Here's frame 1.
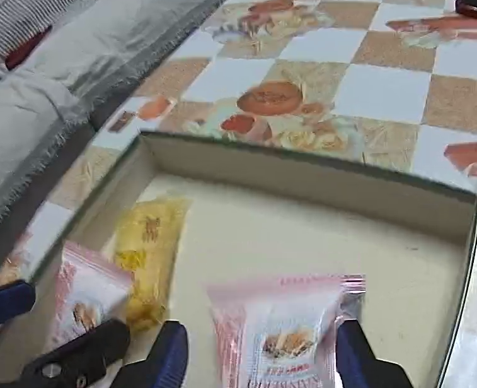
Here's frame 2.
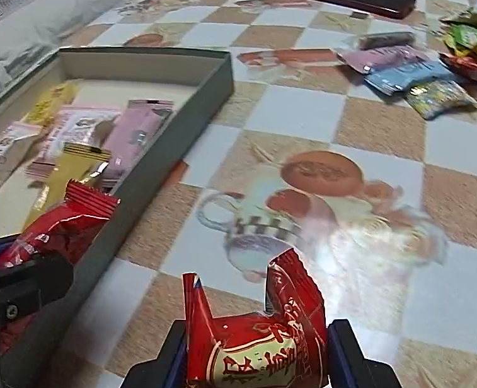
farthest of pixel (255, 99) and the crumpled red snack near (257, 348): pixel (255, 99)
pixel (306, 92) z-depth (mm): 306
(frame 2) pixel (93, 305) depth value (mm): 195
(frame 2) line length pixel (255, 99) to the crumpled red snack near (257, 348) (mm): 245
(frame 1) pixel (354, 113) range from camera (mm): 250
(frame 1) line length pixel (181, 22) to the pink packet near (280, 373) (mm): 1120
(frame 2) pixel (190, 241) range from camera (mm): 218
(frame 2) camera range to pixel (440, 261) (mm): 186
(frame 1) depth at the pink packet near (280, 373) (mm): 140
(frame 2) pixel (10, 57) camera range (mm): 914
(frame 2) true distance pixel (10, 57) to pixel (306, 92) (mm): 975
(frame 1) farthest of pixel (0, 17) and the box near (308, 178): pixel (0, 17)
